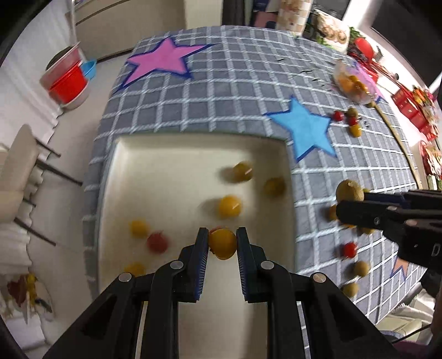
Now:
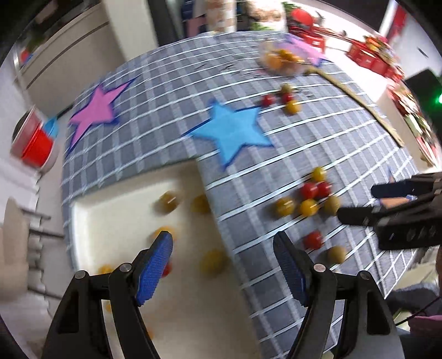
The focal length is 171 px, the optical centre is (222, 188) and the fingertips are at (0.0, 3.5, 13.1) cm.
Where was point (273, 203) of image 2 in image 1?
[329, 206]
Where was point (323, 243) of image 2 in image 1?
[354, 256]
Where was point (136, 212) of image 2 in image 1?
[196, 171]
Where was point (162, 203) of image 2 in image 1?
[233, 171]
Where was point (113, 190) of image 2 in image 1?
[173, 140]
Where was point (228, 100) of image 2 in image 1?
[304, 101]
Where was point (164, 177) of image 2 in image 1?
[238, 147]
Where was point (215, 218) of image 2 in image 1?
[290, 202]
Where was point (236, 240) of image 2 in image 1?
[298, 229]
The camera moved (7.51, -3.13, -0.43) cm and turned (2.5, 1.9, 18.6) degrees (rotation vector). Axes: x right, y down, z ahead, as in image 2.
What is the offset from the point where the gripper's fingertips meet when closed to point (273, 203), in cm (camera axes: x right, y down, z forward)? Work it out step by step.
Same point in image 1: (329, 206)
Lens distortion: too large to triangulate
Depth by eye: about 20.7 cm
Right of the camera: about 6.4 cm
Down from the camera: about 1.8 cm
Offset = (right, down, depth) - fingertips = (6.4, 1.8, 20.7) - (0.0, 3.5, 13.1) = (6.4, -1.7, 7.6) cm
If I closed now, would that point be between the fingertips? no
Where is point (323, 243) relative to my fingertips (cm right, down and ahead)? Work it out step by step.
Same point in image 1: (354, 256)
Lens distortion: too large to triangulate
Depth by eye: about 18.6 cm
Right of the camera: about 13.1 cm
Down from the camera: about 7.2 cm
Offset = (right, down, depth) - fingertips = (13.1, 7.2, 18.6) - (0.0, 3.5, 13.1) = (13.1, 3.7, 5.5) cm
If I closed now, would that point be between the fingertips? no
